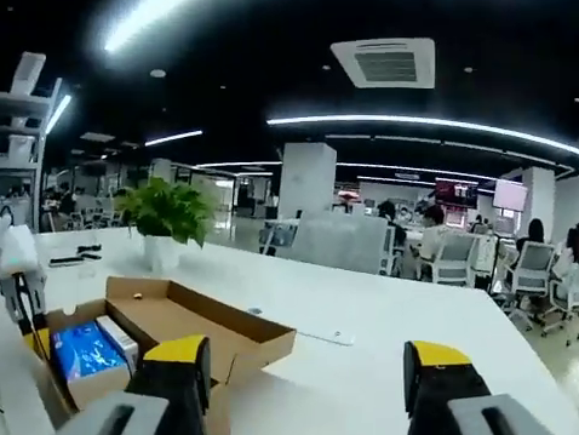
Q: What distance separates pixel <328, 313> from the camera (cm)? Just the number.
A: 62.5
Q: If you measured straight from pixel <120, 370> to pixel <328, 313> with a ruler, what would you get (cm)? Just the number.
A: 51.2
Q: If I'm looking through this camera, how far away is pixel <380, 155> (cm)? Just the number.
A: 473.9
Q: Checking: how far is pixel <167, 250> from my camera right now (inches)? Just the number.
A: 32.8
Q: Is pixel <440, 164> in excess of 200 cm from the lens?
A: yes
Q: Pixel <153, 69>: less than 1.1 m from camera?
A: no
